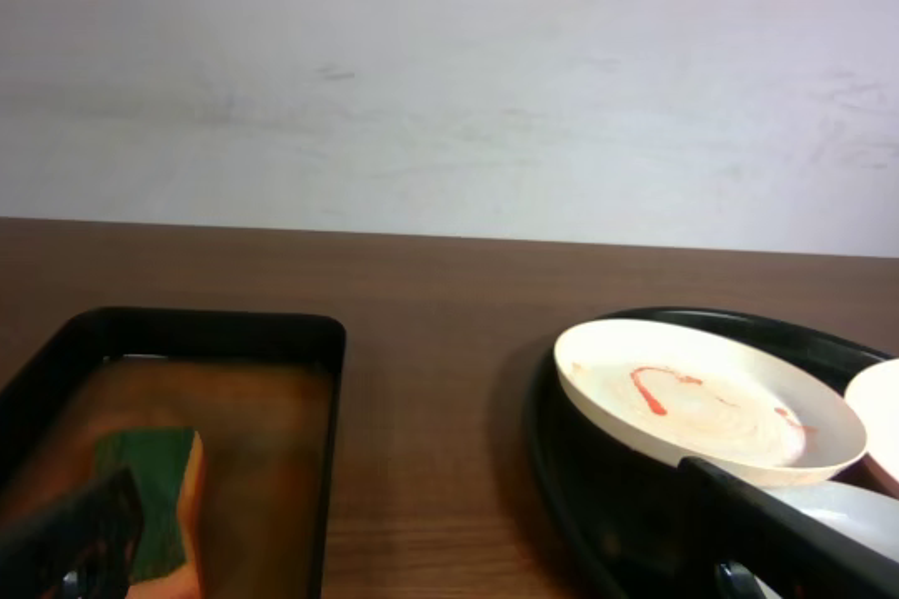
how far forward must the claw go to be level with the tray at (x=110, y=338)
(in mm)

~257 mm.

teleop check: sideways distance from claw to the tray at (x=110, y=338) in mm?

Left 210 mm.

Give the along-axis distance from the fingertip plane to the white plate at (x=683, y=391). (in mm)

~241 mm.

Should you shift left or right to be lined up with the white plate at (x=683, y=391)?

Right.

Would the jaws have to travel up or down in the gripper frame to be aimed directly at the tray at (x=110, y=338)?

Down.

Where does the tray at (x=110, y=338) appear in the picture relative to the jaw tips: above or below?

Above.

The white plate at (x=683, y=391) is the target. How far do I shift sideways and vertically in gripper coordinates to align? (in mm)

Right 193 mm and down 152 mm.

